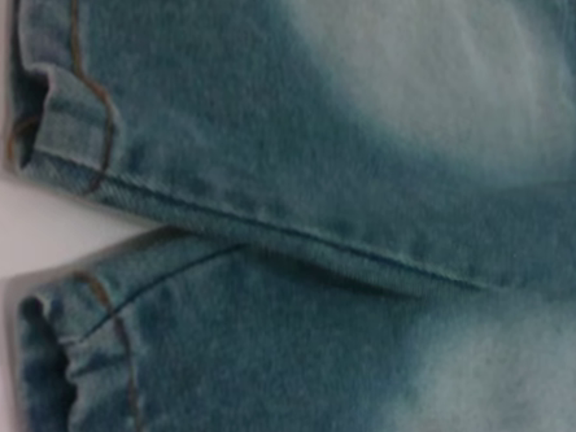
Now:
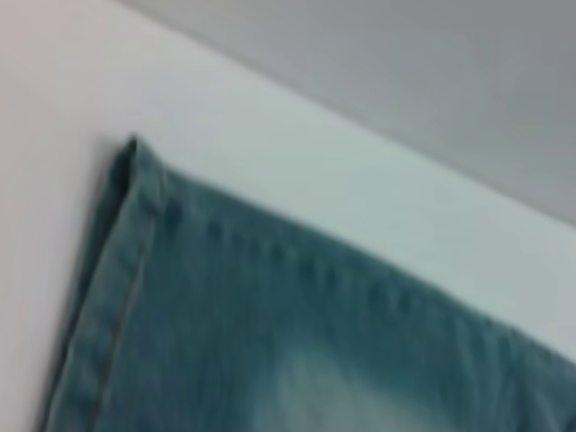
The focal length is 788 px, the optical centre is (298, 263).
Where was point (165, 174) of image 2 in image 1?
out of view
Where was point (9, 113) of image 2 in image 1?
out of view
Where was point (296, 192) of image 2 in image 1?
out of view
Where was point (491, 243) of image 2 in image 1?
out of view
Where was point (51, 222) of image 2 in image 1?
out of view
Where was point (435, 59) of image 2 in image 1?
out of view
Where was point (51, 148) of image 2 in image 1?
out of view
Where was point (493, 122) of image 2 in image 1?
out of view
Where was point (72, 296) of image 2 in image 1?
out of view
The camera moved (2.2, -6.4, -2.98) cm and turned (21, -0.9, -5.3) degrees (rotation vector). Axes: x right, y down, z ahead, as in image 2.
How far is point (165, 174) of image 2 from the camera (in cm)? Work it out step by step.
Same point in image 1: out of view, so can't triangulate
Depth by eye ≈ 31.8 cm
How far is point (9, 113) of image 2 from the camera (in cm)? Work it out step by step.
Same point in image 1: out of view, so can't triangulate
Depth by eye ≈ 28.2 cm
